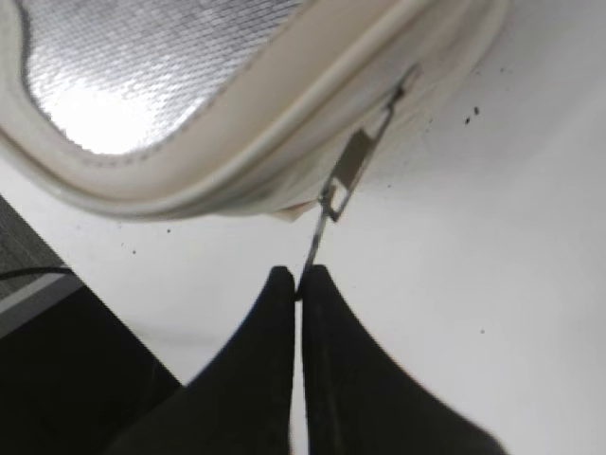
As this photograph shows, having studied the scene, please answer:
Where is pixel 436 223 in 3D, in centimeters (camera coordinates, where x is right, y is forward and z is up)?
(5.5, 19.6, -0.5)

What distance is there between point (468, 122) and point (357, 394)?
0.149 meters

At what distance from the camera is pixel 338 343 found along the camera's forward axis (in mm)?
83

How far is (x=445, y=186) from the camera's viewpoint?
194 mm

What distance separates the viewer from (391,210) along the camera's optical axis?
202 millimetres

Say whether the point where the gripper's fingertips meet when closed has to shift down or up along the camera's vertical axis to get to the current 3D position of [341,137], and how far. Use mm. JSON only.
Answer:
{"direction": "up", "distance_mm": 42}

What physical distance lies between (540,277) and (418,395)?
0.141 m

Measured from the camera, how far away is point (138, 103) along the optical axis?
0.300 feet

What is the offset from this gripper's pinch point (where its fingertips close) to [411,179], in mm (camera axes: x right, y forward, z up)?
(46, 77, 39)

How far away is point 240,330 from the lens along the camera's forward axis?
8.9cm

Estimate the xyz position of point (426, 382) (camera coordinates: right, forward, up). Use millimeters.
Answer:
(53, 202, -74)

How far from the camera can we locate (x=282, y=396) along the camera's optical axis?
68mm

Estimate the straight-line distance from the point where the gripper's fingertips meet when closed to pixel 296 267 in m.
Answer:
0.096

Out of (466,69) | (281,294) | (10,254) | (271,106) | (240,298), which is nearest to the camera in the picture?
(271,106)

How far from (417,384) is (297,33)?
61 mm

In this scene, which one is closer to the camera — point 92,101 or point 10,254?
point 92,101

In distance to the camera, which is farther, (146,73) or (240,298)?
(240,298)

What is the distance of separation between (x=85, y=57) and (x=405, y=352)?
6.62 inches

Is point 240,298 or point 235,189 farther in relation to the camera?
point 240,298

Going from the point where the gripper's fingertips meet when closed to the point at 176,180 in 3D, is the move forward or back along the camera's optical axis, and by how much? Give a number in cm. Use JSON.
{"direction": "back", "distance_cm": 3.4}

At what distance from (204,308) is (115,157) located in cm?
15.3

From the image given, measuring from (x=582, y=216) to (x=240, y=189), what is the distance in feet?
0.478

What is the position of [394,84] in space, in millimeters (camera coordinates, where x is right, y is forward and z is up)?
(19, 97, 26)

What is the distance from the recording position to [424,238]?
0.650 ft

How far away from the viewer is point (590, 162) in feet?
0.583

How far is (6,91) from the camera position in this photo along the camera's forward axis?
4.07 inches

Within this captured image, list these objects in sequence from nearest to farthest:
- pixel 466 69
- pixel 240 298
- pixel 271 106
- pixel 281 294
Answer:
pixel 271 106 → pixel 281 294 → pixel 466 69 → pixel 240 298
